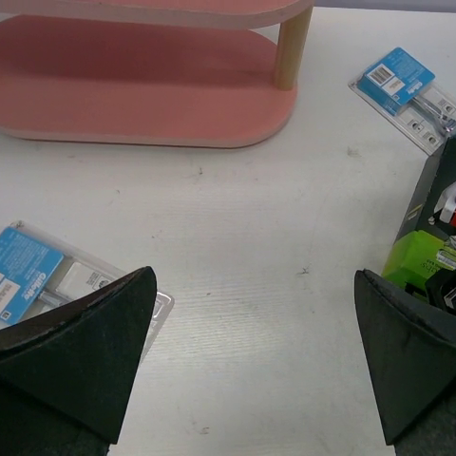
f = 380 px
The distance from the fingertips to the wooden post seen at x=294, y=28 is 33 centimeters.
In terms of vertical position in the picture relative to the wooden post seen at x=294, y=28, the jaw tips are further down.
